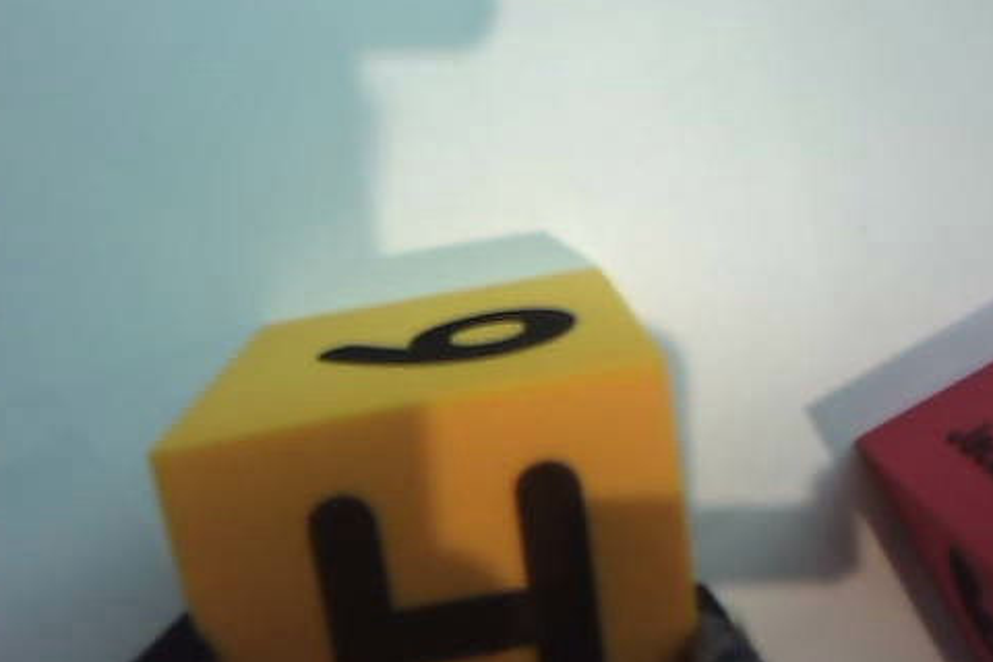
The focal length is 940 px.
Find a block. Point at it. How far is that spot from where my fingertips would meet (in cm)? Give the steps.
Where the fingertips would meet: at (461, 621), depth ~ 9.5 cm
Block: at (423, 495), depth ~ 8.6 cm
Ahead = object depth - fingertip depth = 8.6 - 9.5 = -0.9 cm
Right of the fingertips ~ -0.3 cm
Down from the fingertips ~ -1.5 cm
Straight-line distance = sqrt(ahead**2 + right**2 + down**2) = sqrt((-0.9)**2 + (-0.3)**2 + (-1.5)**2) = 1.8 cm
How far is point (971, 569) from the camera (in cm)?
11.8
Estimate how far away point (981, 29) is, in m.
0.138
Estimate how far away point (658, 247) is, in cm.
14.0
